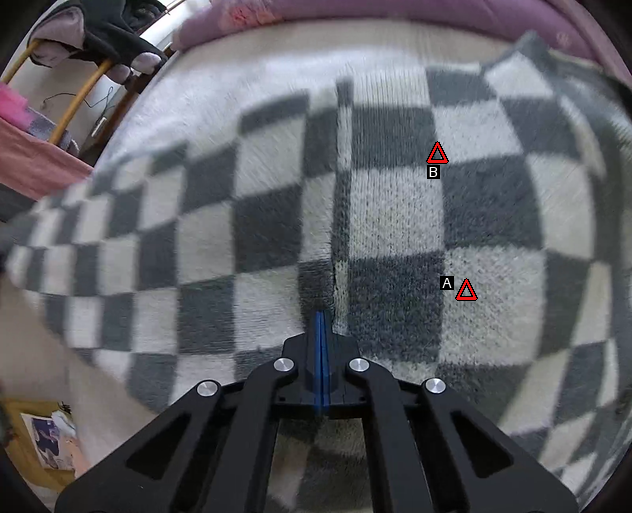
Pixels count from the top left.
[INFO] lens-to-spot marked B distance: 11.4cm.
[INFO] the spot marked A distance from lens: 9.5cm.
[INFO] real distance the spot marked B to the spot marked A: 7.6cm.
